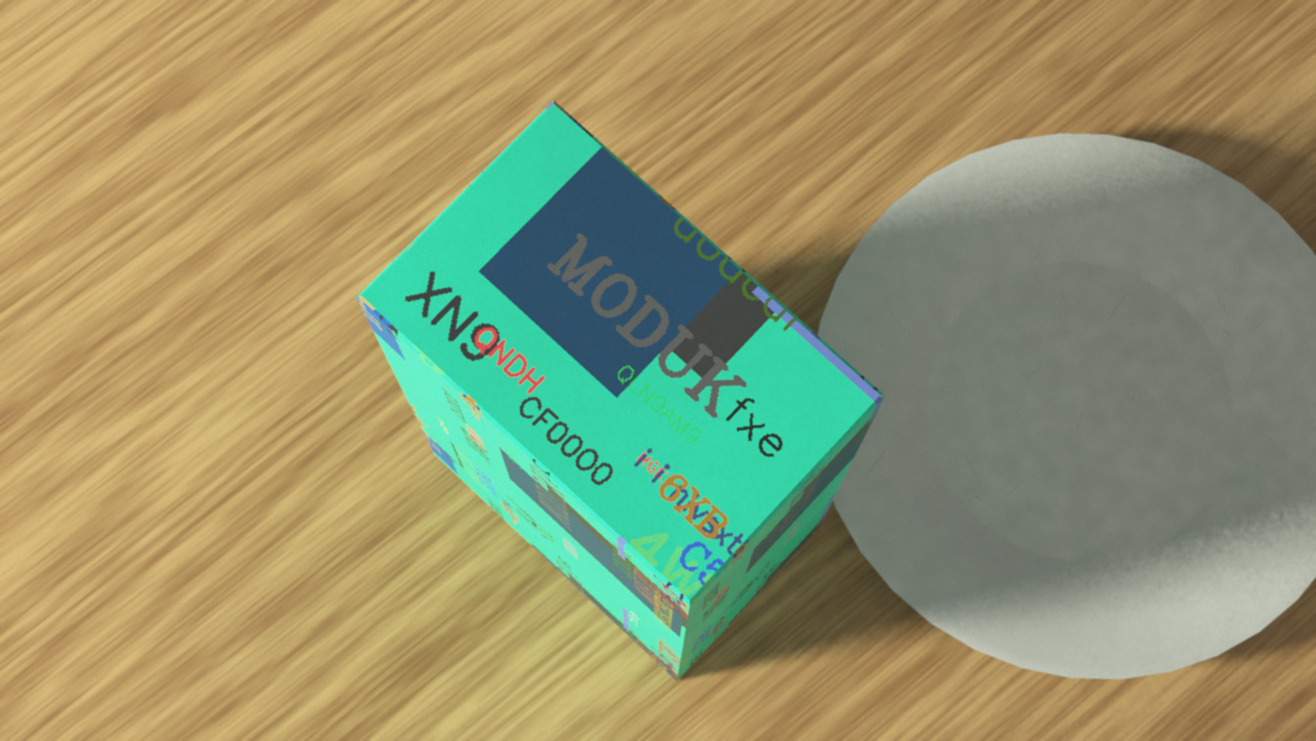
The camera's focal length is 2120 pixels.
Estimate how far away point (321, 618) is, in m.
0.59
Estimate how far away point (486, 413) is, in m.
0.43
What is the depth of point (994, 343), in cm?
60.3
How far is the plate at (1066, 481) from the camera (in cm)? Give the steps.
Physical span ≈ 15.3 cm
Endpoints: (1066, 134), (1066, 676)
Span in pixels = 676 - 134 = 542 px
Depth = focal length × physical span / span in pixels = 2120 × 15.3 / 542 = 59.8 cm
